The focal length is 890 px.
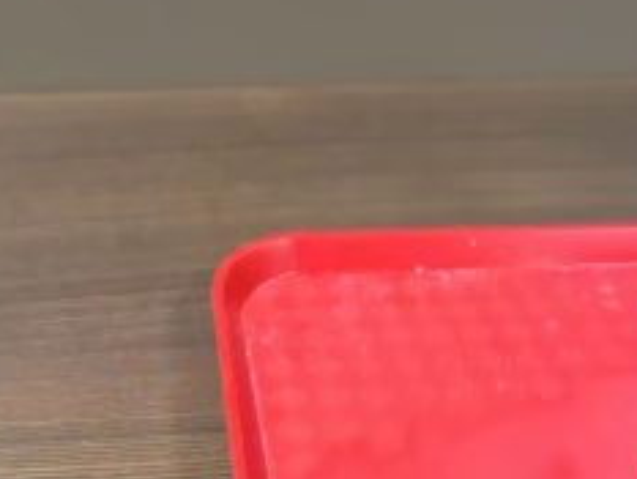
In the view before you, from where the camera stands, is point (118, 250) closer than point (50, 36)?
Yes

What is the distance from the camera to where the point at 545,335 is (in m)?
0.401

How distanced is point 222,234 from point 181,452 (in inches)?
5.87

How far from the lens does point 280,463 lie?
0.324m

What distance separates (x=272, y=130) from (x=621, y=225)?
207 mm

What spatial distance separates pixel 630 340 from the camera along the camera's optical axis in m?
0.403

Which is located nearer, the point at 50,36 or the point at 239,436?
the point at 239,436

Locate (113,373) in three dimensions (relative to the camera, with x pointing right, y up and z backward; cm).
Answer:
(-8.4, -5.5, -35.8)

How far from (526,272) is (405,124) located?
0.165m

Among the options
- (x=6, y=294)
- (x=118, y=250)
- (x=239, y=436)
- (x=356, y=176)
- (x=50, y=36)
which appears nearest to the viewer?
(x=239, y=436)

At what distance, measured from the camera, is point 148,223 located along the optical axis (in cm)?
45.4

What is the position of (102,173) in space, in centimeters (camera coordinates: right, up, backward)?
(-12.4, 3.7, -49.4)

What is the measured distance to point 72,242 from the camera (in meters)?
0.433

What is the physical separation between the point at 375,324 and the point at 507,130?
0.231 meters

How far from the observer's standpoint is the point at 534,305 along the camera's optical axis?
41.8 centimetres

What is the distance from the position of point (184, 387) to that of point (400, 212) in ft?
0.580

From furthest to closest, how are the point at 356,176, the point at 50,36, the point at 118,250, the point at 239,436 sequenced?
the point at 50,36
the point at 356,176
the point at 118,250
the point at 239,436

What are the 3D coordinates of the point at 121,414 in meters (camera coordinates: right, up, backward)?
(-0.077, -0.068, -0.340)

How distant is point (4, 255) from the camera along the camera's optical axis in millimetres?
419

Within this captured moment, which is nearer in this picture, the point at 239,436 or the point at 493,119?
the point at 239,436

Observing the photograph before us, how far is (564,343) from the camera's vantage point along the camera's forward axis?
1.303 ft

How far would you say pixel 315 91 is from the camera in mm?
610

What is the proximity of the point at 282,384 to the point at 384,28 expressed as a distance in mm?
331
